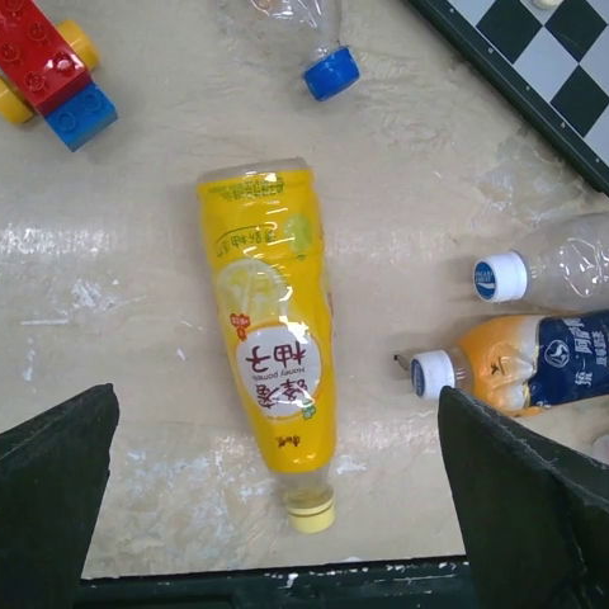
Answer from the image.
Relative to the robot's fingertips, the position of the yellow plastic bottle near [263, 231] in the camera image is higher.
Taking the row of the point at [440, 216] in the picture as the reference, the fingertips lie below it.
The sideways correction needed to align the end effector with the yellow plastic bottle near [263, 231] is 1.4 cm to the left.
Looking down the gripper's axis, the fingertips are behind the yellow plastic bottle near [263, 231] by 13.4 cm.
